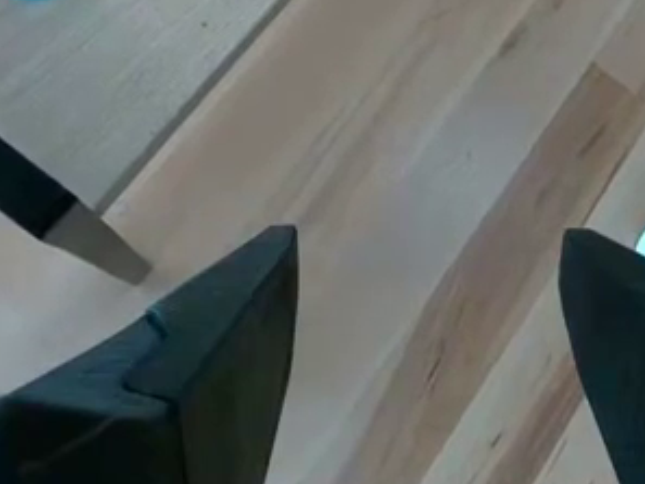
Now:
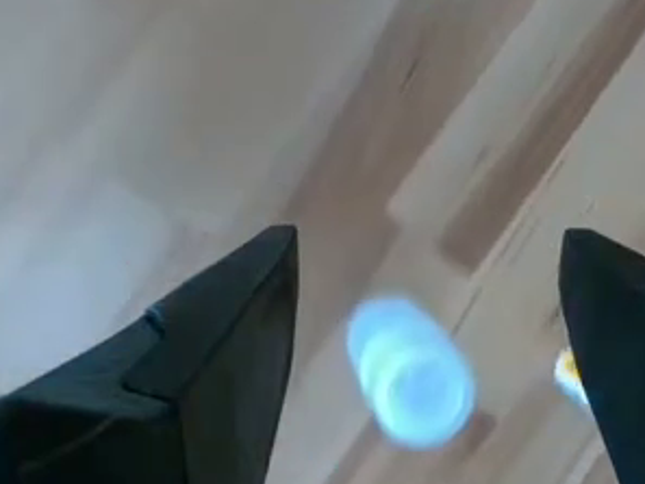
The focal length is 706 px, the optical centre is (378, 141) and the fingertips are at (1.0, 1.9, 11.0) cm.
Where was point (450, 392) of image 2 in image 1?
out of view
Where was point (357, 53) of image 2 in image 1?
[391, 352]
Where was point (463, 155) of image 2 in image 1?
[480, 442]
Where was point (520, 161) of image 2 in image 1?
[527, 446]
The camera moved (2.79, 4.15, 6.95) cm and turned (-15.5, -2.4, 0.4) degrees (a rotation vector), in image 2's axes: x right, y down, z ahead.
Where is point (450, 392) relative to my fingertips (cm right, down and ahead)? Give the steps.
Same point in image 1: out of view, so can't triangulate
Depth ~ 21.3 cm
Right of the camera = (x - centre x) * depth / focal length = (450 - 378) * 21.3 / 706 = 2.2 cm
Down from the camera = (y - centre y) * depth / focal length = (392 - 141) * 21.3 / 706 = 7.6 cm
Offset = (right, down, depth) - fingertips = (2.2, 7.6, 21.3) - (1.0, 1.9, 11.0) = (1.2, 5.7, 10.3) cm
Between the fingers? no
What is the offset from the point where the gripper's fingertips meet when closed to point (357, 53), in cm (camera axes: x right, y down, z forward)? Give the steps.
Same point in image 1: (391, 352)
Lens distortion: small
Corrected for the turn = (391, 352) rotated by (15.5, 2.4, -0.4) degrees = (420, 155)
Parallax in y = 155 - 53 = 102 px
Pixels from centre = 155 - 141 = 14 px
Depth = (focal length * move down - pixels from centre * move ahead) / parallax = (706 * 4.15 - 14 * 6.95) / 102 = (2929.9 - 97.3) / 102 = 2832.6 / 102 = 27.8 cm
Right of the camera = (x - centre x) * depth / focal length = (357 - 378) * 27.8 / 706 = -0.8 cm
Down from the camera = (y - centre y) * depth / focal length = (53 - 141) * 27.8 / 706 = -3.5 cm
Offset = (right, down, depth) - fingertips = (-0.8, -3.5, 27.8) - (1.0, 1.9, 11.0) = (-1.8, -5.4, 16.8) cm
Between the fingers? no
